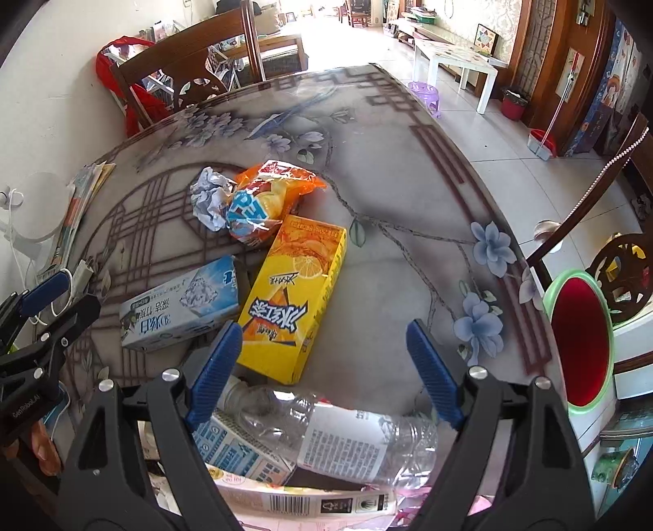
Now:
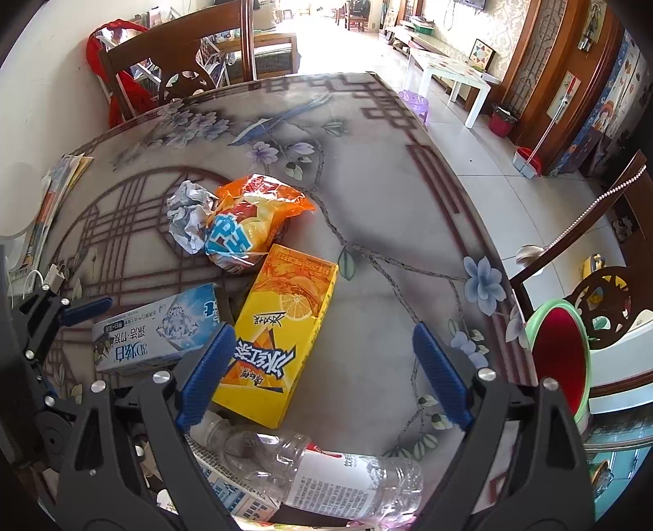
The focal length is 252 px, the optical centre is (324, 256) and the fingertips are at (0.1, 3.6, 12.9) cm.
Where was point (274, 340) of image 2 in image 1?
[288, 297]
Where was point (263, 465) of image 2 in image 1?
[276, 421]
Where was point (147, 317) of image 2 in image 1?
[172, 291]
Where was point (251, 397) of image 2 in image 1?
[266, 352]
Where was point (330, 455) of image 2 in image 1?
[342, 407]
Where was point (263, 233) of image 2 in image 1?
[277, 206]
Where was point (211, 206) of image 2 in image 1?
[231, 190]
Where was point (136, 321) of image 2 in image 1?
[161, 295]
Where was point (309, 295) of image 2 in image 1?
[319, 255]
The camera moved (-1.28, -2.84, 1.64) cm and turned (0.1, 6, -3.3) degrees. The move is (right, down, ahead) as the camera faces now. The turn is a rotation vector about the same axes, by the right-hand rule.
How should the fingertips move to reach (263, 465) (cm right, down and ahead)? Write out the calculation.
In image 1: (276, 421)
Lens distortion: too large to triangulate
Estimated depth ~ 11.9 cm
Right of the camera ~ -4.1 cm
Down from the camera ~ 13.9 cm
Offset = (right, down, depth) - fingertips = (-4.1, 13.9, 11.9) - (0.1, 3.6, 12.9) = (-4.2, 10.3, -1.0) cm
Between the fingers? no
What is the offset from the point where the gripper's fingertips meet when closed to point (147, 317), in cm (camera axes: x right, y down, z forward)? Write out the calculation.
In image 1: (172, 291)
Lens distortion: too large to triangulate
Estimated depth ~ 16.5 cm
Right of the camera ~ -14.5 cm
Down from the camera ~ 5.1 cm
Offset = (right, down, depth) - fingertips = (-14.5, 5.1, 16.5) - (0.1, 3.6, 12.9) = (-14.6, 1.5, 3.6) cm
Between the fingers? no
